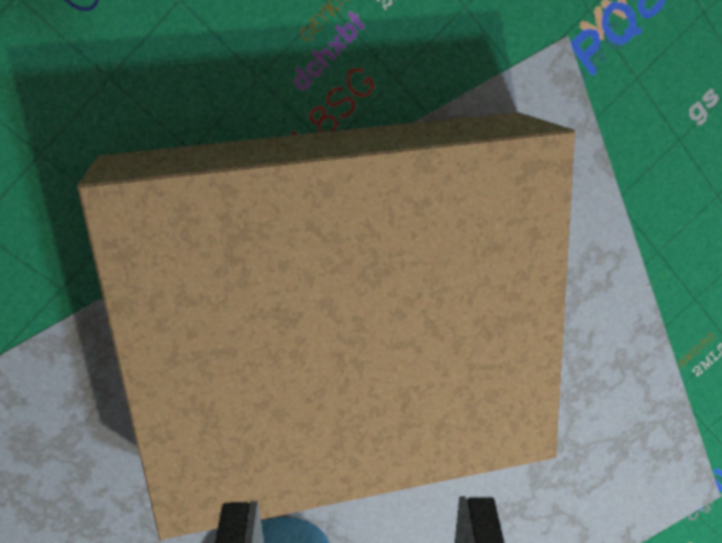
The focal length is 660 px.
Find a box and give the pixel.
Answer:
(335,309)

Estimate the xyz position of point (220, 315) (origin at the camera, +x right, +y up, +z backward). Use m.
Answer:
(-0.044, -0.014, -0.207)

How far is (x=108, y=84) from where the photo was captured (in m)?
0.22

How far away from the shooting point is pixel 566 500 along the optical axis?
12.96 inches

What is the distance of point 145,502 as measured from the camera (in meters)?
0.28

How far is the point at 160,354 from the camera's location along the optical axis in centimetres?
20.8

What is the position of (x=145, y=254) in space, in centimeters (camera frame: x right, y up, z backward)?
(-6.3, 0.5, -19.5)

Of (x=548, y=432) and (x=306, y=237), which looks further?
(x=548, y=432)

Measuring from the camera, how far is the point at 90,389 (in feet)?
0.83

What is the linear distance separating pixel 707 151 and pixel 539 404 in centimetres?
12.9

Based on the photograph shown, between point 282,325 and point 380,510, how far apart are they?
0.14m

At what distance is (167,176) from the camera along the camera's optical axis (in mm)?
189

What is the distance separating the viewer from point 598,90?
256 mm

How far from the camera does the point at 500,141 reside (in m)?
0.21

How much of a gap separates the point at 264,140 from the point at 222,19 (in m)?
0.04

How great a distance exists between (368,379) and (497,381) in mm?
49

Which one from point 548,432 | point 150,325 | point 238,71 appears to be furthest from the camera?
point 548,432

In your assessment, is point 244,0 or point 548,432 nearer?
point 244,0
